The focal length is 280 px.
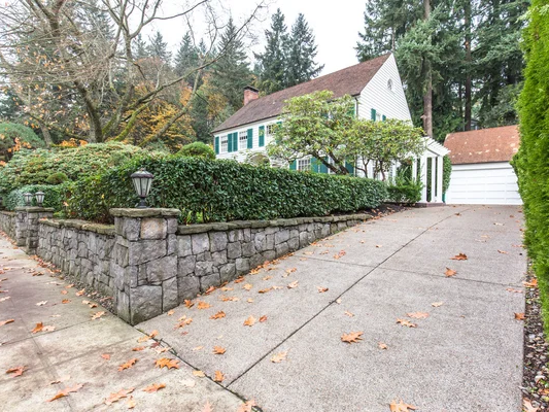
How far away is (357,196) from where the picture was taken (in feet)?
25.2

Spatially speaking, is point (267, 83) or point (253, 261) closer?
point (253, 261)

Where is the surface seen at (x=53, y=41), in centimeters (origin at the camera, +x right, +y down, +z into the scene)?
(-317, -235, 384)

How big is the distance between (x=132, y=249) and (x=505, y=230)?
700cm

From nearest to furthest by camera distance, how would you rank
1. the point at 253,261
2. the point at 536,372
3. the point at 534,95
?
the point at 536,372, the point at 534,95, the point at 253,261

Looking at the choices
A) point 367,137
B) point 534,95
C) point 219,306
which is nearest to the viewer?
point 534,95

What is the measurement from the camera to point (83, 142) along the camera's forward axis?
54.8ft

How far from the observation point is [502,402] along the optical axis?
174cm

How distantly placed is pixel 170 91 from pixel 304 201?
47.6ft

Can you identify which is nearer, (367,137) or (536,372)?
(536,372)

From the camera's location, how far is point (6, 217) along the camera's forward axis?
404 inches

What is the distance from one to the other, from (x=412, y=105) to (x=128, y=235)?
22.2m

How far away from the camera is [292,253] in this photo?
5113mm

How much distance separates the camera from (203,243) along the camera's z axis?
3.68 m

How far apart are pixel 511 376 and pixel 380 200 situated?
301 inches

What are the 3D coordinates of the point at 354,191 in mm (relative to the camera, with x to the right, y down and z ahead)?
(2138, -403, 7580)

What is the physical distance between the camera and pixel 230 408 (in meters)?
1.78

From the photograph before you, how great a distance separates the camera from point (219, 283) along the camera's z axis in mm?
3901

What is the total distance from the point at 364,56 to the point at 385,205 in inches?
653

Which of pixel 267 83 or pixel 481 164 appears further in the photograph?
pixel 267 83

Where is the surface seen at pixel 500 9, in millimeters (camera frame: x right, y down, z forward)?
(13454, -11752, 17287)

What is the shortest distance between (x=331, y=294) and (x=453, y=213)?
23.5ft

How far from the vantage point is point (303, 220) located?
17.9 feet
